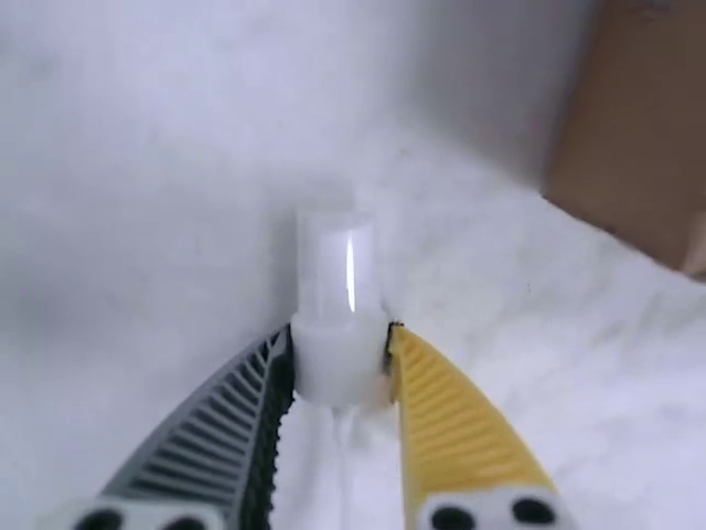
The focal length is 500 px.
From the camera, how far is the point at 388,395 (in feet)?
0.392

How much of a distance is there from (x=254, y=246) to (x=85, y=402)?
62mm

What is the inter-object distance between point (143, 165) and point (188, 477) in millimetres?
68

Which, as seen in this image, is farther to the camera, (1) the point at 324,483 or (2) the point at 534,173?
(1) the point at 324,483

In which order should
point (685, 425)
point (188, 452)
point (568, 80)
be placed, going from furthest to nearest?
1. point (685, 425)
2. point (568, 80)
3. point (188, 452)

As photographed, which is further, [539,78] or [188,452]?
[539,78]

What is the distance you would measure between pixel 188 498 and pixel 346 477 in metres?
0.068

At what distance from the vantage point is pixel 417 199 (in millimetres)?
114

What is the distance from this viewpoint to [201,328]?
124mm

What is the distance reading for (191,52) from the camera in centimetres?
10.5

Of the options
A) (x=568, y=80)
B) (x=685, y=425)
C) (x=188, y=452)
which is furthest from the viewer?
(x=685, y=425)

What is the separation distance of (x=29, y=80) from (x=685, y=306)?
0.523 feet

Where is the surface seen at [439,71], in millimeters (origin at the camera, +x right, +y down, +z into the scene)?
(18, -42, 106)

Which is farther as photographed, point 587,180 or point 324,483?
point 324,483

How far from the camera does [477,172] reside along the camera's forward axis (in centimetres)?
11.2

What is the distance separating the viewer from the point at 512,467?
3.24 inches

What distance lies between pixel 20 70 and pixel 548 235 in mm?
122

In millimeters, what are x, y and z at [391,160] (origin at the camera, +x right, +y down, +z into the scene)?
(8, -24, 112)

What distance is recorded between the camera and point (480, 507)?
0.074 metres

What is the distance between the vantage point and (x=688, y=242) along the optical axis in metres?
0.061

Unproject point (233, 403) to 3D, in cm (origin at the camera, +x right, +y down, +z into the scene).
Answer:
(-2.3, 2.7, 9.7)

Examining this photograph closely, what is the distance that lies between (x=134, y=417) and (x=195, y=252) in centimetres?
5.0

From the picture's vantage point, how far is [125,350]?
12.5 centimetres
